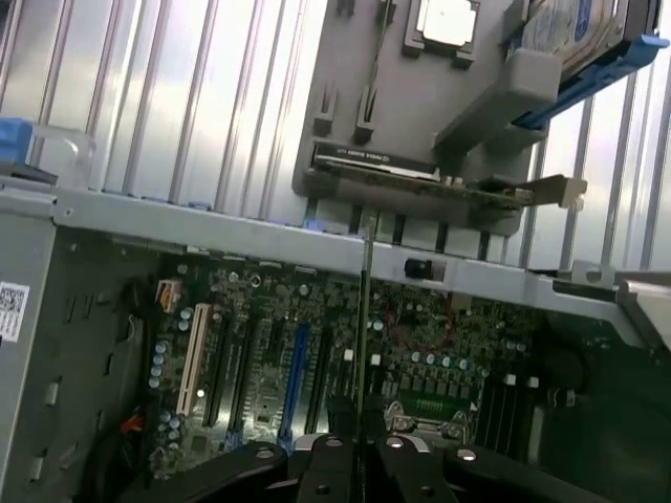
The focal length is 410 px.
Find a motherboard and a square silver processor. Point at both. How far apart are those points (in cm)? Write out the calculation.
Motherboard: at (255, 348), depth ≈ 33.9 cm
Square silver processor: at (446, 21), depth ≈ 35.5 cm
Difference in the image plane ≈ 32.3 cm
Depth difference = 35.5 − 33.9 = 1.6 cm
Distance = √(difference in the image plane² + depth difference²) = √(32.3² + 1.6²) = 32.3 cm
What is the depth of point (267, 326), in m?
0.34
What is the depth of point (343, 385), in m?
0.34
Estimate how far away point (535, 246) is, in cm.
38.0
